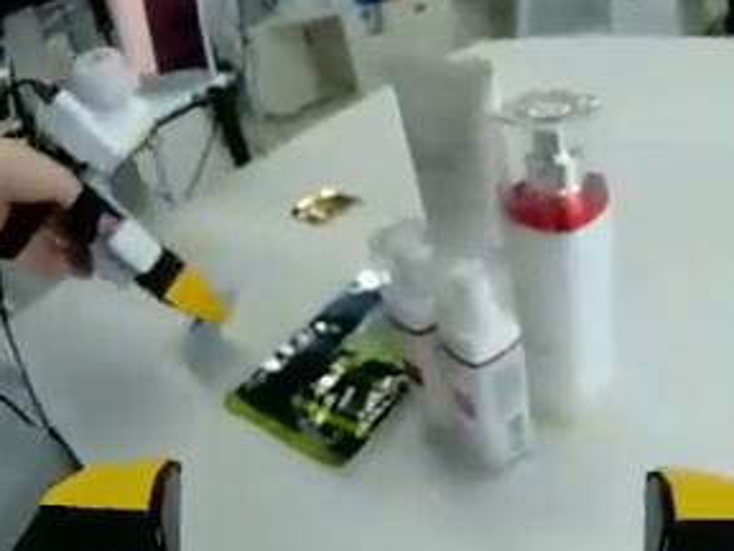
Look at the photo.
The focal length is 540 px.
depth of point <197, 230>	61.3 centimetres
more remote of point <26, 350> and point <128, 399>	Point <26, 350>
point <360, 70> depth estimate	304.7 centimetres
